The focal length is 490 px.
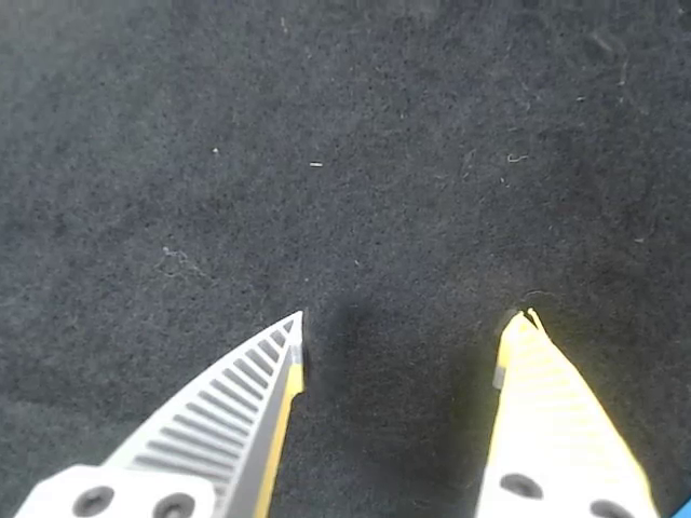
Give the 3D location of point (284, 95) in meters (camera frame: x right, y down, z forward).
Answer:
(-0.014, -0.044, 0.136)

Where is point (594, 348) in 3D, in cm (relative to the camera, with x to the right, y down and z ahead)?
(7.8, 2.8, 14.7)

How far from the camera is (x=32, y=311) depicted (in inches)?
5.57

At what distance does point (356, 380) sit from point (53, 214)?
3.89 inches

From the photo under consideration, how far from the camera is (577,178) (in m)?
0.141

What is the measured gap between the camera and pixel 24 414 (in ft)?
0.477

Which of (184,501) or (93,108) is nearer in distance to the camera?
(184,501)

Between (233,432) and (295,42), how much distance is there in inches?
3.97

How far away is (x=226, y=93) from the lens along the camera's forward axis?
5.34 inches

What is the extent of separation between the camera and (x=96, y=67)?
13.4 cm

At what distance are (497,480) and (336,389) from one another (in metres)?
0.074

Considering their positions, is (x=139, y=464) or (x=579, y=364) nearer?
(x=139, y=464)

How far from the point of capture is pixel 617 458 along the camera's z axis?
3.18 inches

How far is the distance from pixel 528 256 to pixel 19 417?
0.157m

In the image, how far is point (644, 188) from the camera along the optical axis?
0.142 meters

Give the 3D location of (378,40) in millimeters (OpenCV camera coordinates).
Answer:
(12, -58, 135)

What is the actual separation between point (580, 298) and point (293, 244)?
8.6 centimetres

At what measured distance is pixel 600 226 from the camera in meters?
0.143

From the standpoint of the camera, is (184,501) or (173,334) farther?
(173,334)

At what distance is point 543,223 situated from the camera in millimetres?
142

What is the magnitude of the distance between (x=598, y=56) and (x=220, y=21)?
10.5cm
